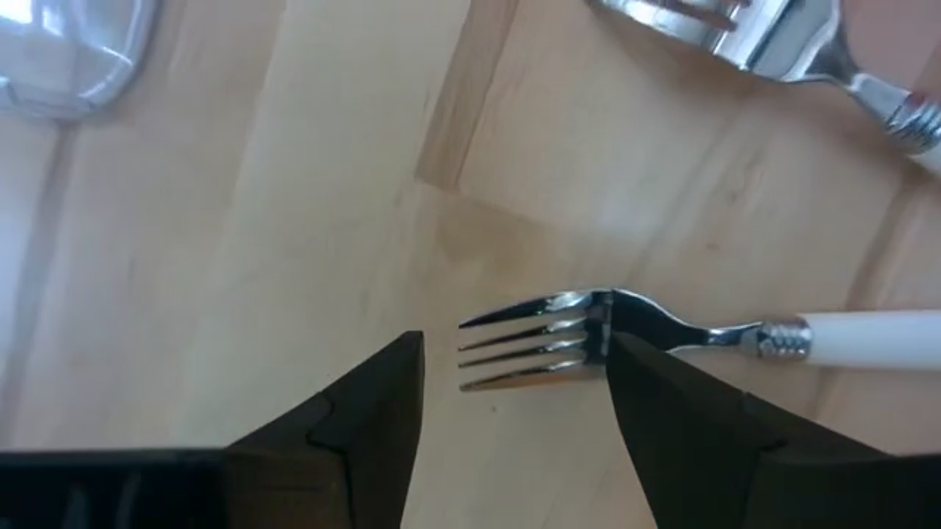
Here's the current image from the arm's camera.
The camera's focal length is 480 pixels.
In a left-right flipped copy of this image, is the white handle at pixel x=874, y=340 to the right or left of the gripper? left
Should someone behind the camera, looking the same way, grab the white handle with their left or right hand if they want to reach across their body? left
